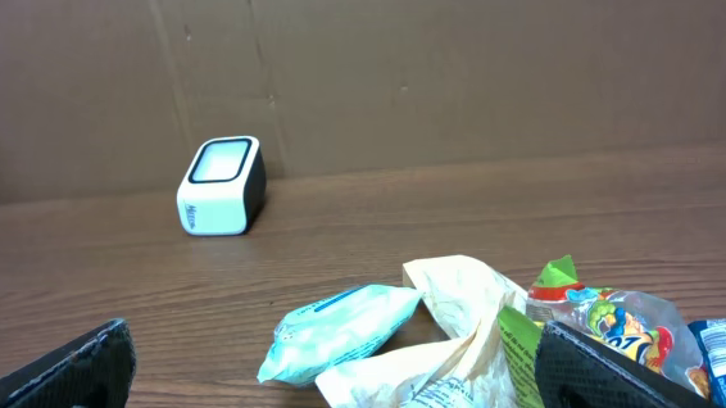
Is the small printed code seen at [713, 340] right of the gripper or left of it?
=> right
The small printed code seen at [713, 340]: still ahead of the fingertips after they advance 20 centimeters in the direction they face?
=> nope
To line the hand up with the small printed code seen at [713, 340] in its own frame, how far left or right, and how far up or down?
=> right 9.1 inches; down 4.6 inches
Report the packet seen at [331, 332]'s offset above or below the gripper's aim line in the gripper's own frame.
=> down 5.4 inches
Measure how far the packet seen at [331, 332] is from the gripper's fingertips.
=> 7.9 inches
